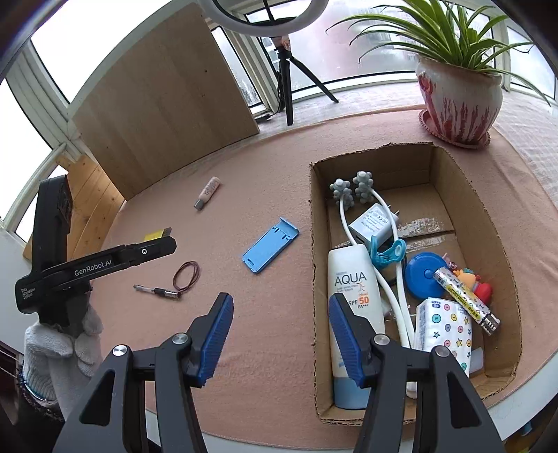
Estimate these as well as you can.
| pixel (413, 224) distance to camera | 207 mm |
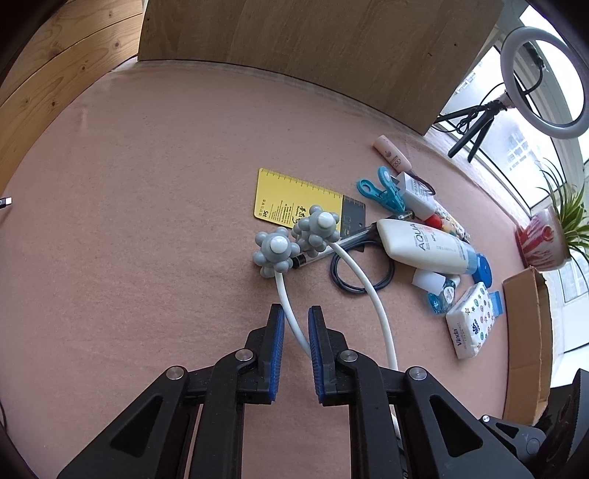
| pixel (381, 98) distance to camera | 300 mm |
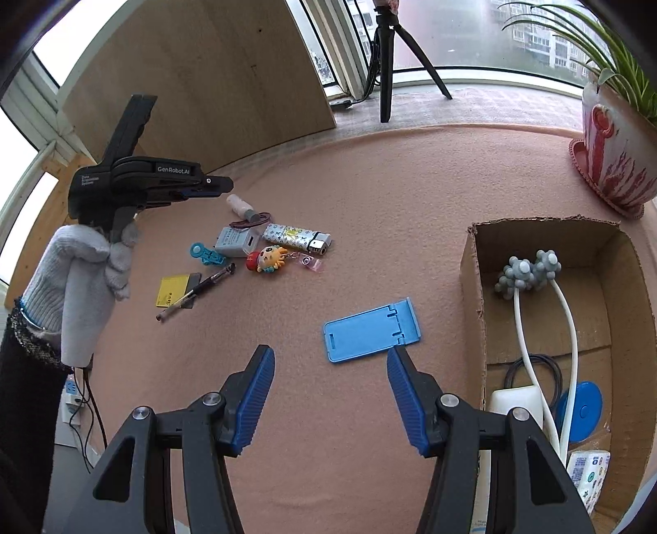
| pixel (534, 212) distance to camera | 193 mm |
